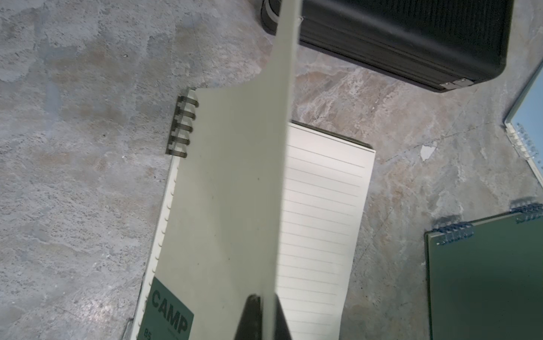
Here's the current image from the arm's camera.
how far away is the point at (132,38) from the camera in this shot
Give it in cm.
approx. 18.6 centimeters
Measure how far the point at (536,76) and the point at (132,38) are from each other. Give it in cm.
approx. 45.5 centimeters
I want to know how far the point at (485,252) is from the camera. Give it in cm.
approx. 30.6 centimeters
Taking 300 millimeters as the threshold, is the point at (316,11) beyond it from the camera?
no
